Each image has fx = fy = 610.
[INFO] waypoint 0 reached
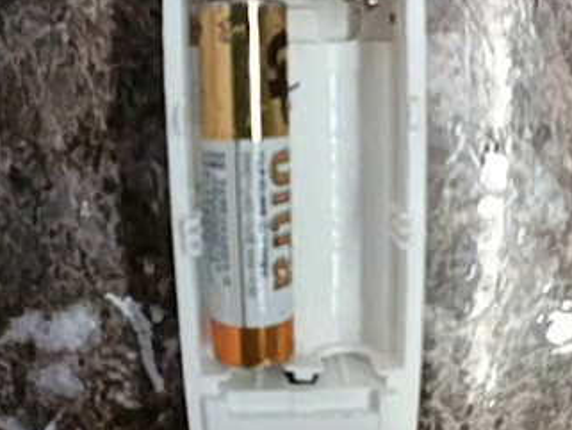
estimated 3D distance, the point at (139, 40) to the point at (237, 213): 1.4 inches
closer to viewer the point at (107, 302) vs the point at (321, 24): the point at (321, 24)
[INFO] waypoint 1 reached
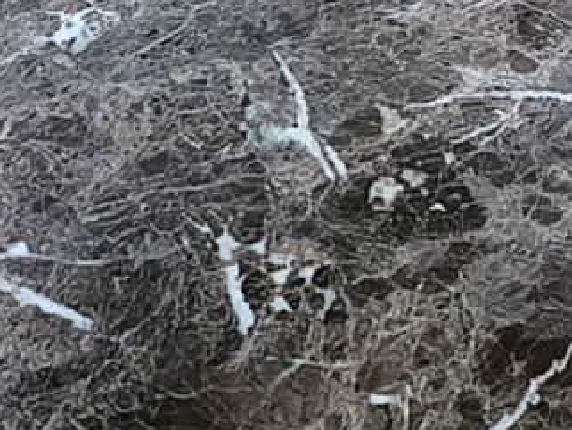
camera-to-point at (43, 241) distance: 8.5 inches
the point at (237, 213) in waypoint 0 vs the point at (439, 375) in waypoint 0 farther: the point at (439, 375) in waypoint 0
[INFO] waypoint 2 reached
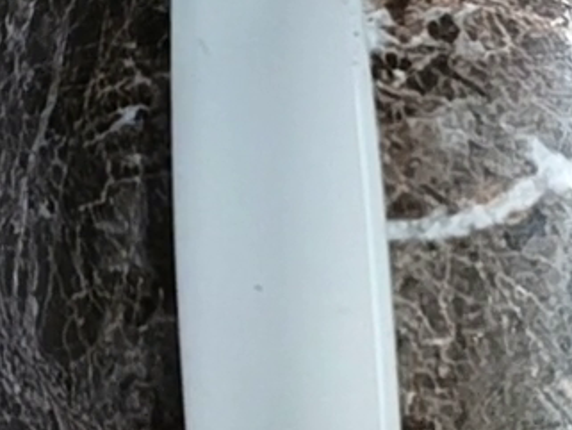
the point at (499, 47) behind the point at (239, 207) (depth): 1.0 inches
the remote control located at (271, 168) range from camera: 3.2 inches
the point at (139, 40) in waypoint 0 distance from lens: 3.3 inches
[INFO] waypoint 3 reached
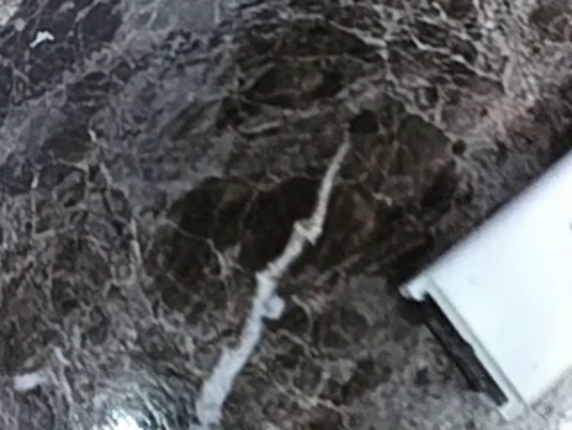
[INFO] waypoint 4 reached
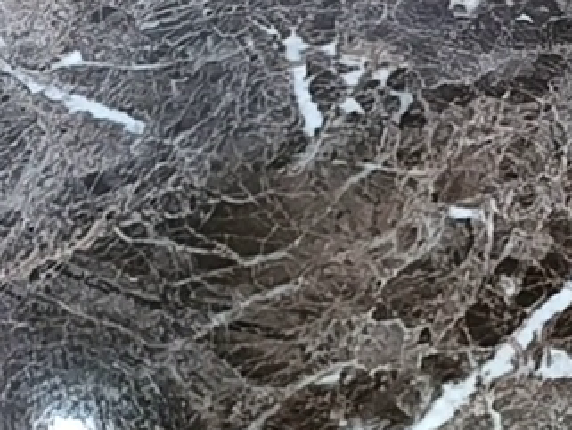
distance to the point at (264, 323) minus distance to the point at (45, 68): -1.2 inches
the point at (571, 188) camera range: 7.1 inches
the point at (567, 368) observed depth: 6.4 inches
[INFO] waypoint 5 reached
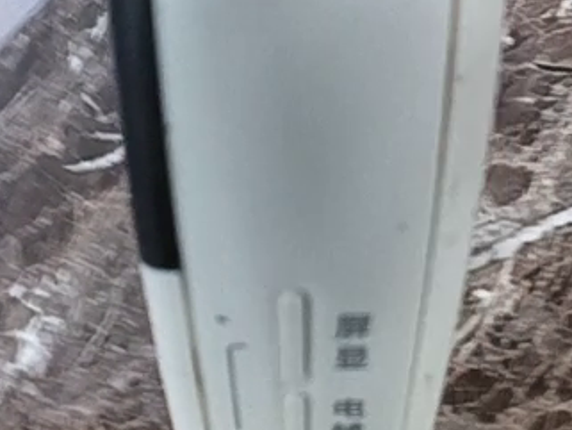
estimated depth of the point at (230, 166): 1.5 inches
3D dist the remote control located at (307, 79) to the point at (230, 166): 0.3 inches
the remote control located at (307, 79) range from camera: 1.4 inches
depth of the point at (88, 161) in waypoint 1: 9.2 inches
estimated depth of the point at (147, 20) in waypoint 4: 8.1 inches
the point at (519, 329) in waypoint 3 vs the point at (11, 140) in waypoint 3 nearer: the point at (519, 329) in waypoint 3
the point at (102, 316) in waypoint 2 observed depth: 4.3 inches
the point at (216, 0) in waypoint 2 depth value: 3.3 inches
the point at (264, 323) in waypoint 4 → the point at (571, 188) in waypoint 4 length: 4.1 inches
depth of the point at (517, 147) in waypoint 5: 7.9 inches
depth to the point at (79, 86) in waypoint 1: 9.9 inches
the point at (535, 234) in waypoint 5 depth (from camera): 7.4 inches
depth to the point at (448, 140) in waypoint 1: 10.1 inches
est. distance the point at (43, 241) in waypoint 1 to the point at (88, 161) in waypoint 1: 1.5 inches
